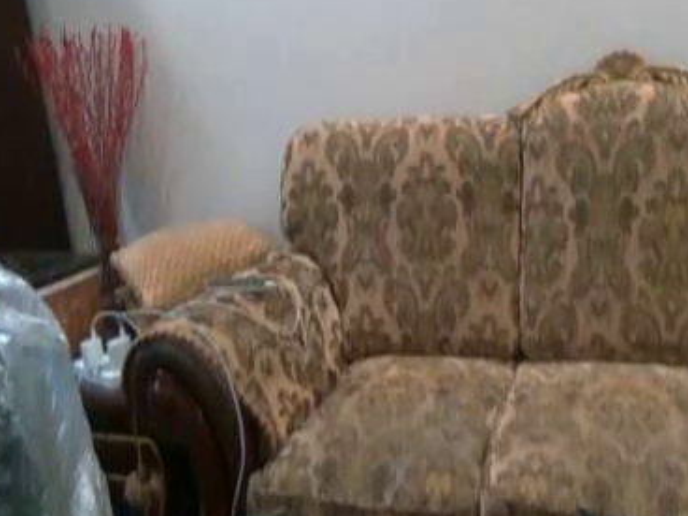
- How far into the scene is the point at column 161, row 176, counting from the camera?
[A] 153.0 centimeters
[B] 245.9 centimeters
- [B] 245.9 centimeters
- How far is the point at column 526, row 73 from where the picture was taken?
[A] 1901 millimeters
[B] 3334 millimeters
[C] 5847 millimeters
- [A] 1901 millimeters
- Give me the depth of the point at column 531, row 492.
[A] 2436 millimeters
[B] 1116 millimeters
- [B] 1116 millimeters
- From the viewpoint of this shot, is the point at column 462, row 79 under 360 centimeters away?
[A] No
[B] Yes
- [B] Yes
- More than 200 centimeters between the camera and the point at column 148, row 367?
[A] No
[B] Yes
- [A] No
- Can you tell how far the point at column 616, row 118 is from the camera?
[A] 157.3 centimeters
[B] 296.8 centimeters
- [A] 157.3 centimeters
